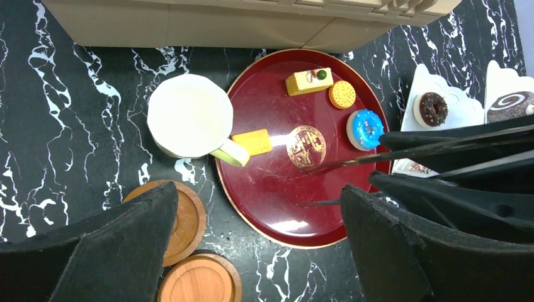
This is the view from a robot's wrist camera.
Which image direction, left or right, takes a centred tool toward the blue doughnut? Right
Scanning this image right to left, as in Arabic, would you reach the blue doughnut before or after the centre? Before
